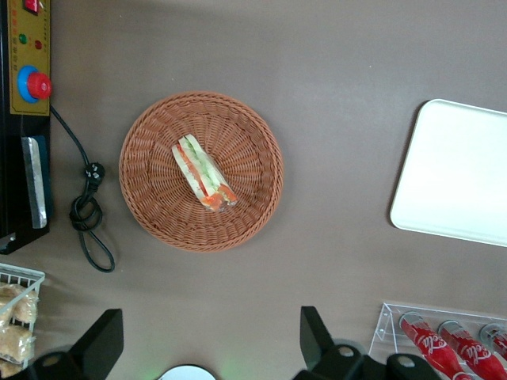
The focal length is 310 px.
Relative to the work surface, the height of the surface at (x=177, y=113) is 2.8 cm.
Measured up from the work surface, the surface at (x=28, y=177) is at 10.8 cm.
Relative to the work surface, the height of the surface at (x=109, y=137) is 0.0 cm.
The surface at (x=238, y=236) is 5.4 cm above the work surface.
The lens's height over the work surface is 61.1 cm.
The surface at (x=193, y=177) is 10.7 cm above the work surface.
